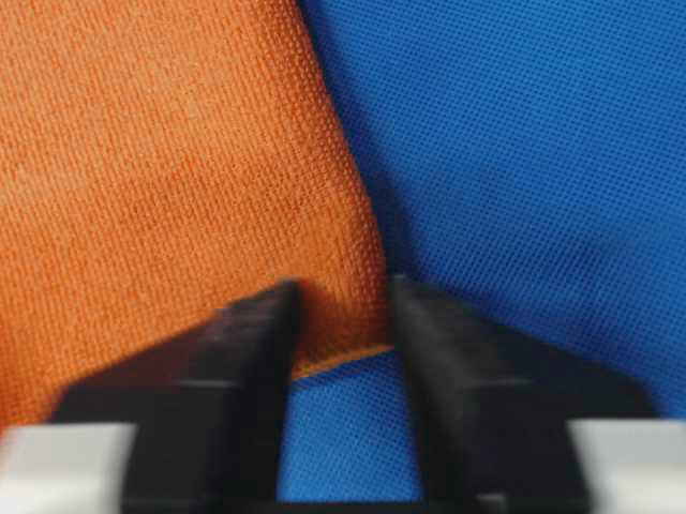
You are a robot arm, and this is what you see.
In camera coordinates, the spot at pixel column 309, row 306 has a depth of 15.0 centimetres.
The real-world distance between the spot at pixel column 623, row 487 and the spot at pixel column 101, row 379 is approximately 7.0 centimetres.
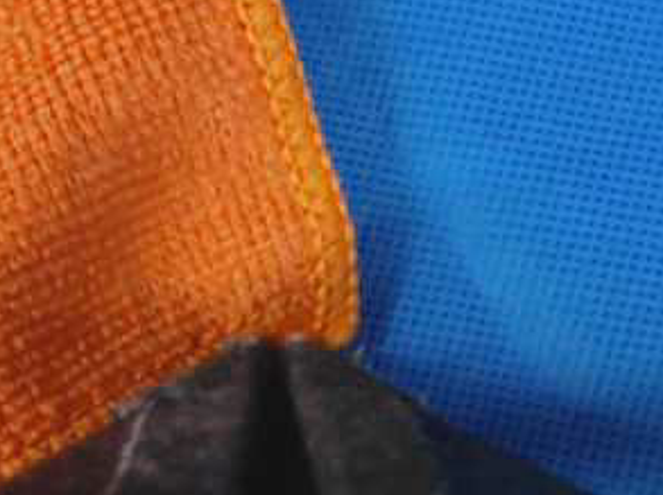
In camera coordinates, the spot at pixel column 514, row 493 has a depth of 11.2 centimetres.
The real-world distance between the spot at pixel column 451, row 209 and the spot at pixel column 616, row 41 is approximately 2.6 centimetres.
